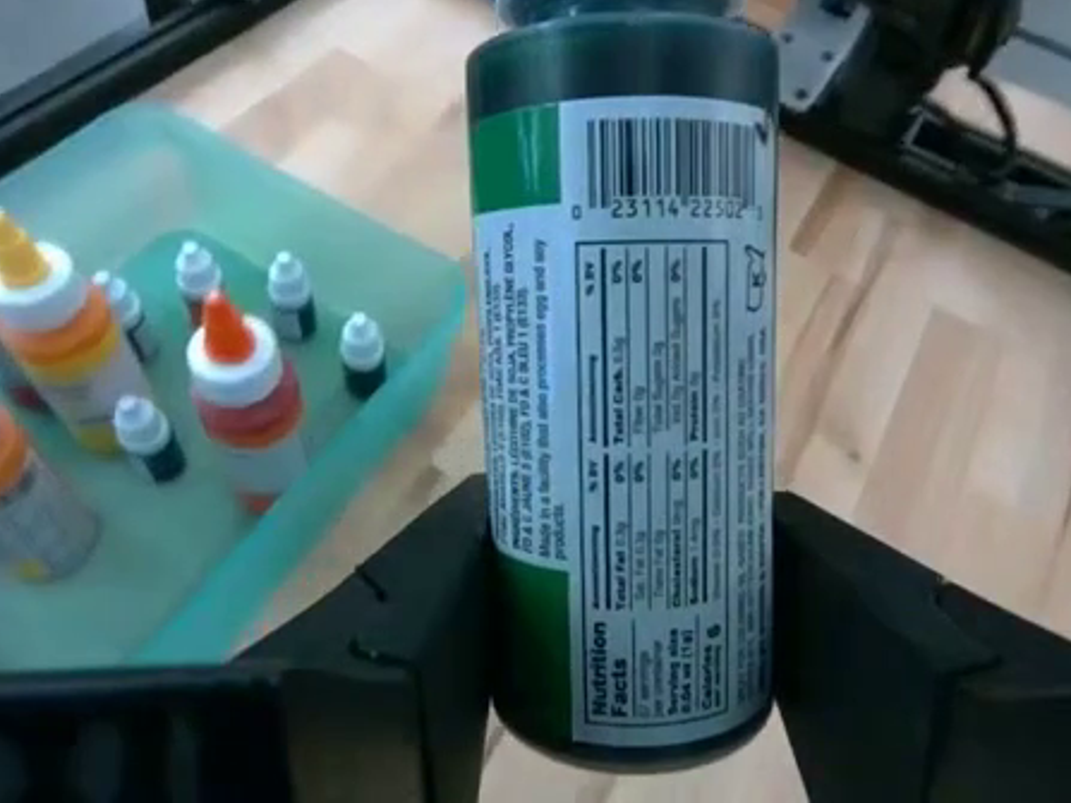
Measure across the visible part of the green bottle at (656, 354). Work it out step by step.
Actual span ≈ 3.1 cm
Endpoints: (482, 354), (772, 354)
Span in pixels = 772 - 482 = 290 px
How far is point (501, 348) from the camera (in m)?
0.08
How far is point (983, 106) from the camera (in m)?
0.54
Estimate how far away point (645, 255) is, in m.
0.07
